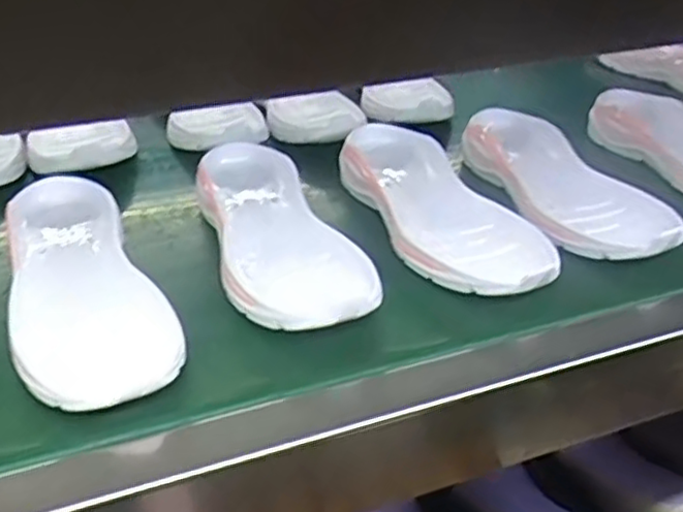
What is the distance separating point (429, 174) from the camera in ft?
2.00

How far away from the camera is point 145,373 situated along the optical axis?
0.41 m

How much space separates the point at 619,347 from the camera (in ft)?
1.52

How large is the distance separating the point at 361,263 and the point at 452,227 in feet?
0.32

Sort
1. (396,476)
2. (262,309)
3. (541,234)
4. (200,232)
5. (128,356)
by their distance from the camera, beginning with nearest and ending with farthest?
(128,356), (262,309), (541,234), (200,232), (396,476)

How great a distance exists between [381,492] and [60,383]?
1.708 ft

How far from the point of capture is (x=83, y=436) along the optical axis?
410mm

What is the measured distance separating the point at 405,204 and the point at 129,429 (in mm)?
292

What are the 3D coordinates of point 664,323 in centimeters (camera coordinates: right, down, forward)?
(21.8, 4.6, 48.4)

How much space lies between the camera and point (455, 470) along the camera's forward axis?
2.714 ft

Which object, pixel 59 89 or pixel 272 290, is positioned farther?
pixel 59 89

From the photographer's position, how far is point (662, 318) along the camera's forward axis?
48.9 centimetres

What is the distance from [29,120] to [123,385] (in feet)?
1.02

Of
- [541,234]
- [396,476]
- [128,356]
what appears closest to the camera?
[128,356]

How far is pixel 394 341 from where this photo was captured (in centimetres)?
49.4

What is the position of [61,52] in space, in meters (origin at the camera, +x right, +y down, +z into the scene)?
(-0.221, -0.161, 0.567)

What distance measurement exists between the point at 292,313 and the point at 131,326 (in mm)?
101

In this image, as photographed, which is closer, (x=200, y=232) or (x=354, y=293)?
(x=354, y=293)

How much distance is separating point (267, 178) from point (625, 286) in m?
0.29

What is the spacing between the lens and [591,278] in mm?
517

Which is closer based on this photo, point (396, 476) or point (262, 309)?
point (262, 309)

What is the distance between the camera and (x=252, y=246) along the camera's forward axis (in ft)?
1.78

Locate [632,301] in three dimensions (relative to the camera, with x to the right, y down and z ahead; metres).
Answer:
(0.209, 0.033, 0.514)
